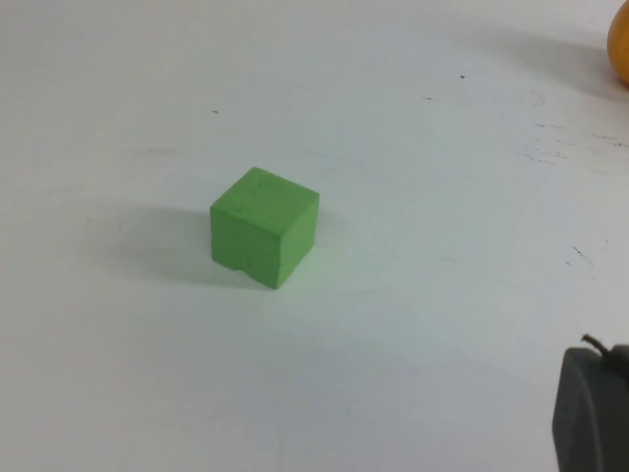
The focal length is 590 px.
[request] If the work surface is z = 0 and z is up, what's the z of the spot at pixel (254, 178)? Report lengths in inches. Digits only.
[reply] 1.3
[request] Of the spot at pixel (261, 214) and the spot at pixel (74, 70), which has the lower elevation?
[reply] spot at pixel (74, 70)
